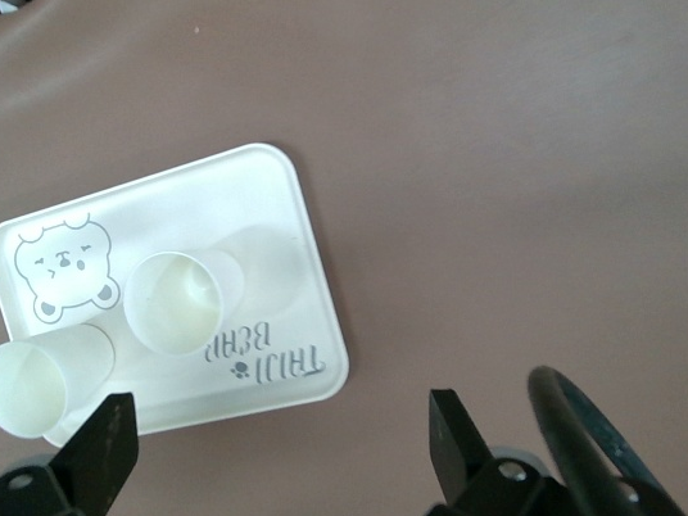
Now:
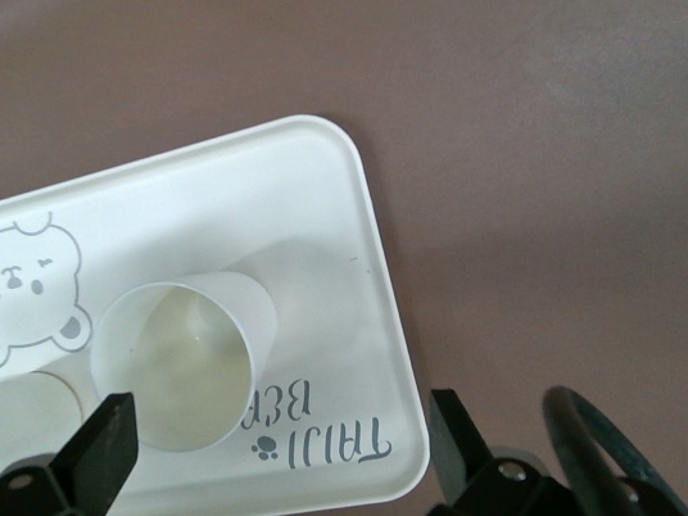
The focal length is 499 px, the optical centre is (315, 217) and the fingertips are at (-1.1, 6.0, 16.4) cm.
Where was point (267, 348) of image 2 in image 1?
[236, 297]
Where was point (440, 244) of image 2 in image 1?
[351, 226]
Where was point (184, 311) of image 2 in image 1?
[182, 274]
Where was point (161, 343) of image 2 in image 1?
[167, 296]
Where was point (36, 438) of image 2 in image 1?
[88, 363]
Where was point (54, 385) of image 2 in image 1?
[95, 333]
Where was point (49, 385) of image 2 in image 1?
[91, 333]
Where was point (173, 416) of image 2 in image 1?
[176, 339]
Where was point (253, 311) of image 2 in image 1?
[228, 275]
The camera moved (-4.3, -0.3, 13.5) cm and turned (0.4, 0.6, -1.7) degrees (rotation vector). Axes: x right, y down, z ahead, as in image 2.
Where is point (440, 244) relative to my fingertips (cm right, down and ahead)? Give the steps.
In image 1: (351, 226)
Lens distortion: small
With the camera's turn undone = (351, 226) rotated by (-0.4, -0.6, 1.7) degrees = (345, 230)
Shift in x = 345 - 440 = -95 px
Pixels from centre = 345 - 315 = 30 px
Depth = (focal length * move right - pixels from centre * move ahead) / shift = (499 * (-4.3) - 30 * 13.5) / (-95) = (-2145.7 - 405) / (-95) = -2550.7 / (-95) = 26.8 cm
Right of the camera = (x - centre x) * depth / focal length = (440 - 315) * 26.8 / 499 = 6.7 cm
Down from the camera = (y - centre y) * depth / focal length = (244 - 217) * 26.8 / 499 = 1.5 cm
From the fingertips = (right, down, depth) - fingertips = (6.7, 1.5, 26.8) - (-1.1, 6.0, 16.4) = (7.8, -4.5, 10.4) cm
Between the fingers? no
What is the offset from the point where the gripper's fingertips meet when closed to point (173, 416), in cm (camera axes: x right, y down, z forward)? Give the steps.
In image 1: (176, 339)
Lens distortion: small
With the camera's turn undone = (176, 339) rotated by (-0.4, -0.6, 1.7) degrees = (166, 339)
Shift in y = 339 - 416 = -77 px
Pixels from centre = 339 - 217 = 122 px
Depth = (focal length * move down - pixels from centre * move ahead) / shift = (499 * (-0.3) - 122 * 13.5) / (-77) = (-149.7 - 1647) / (-77) = -1796.7 / (-77) = 23.3 cm
Right of the camera = (x - centre x) * depth / focal length = (173 - 315) * 23.3 / 499 = -6.6 cm
Down from the camera = (y - centre y) * depth / focal length = (416 - 217) * 23.3 / 499 = 9.3 cm
From the fingertips = (right, down, depth) - fingertips = (-6.6, 9.3, 23.3) - (-1.1, 6.0, 16.4) = (-5.5, 3.3, 6.9) cm
Between the fingers? no
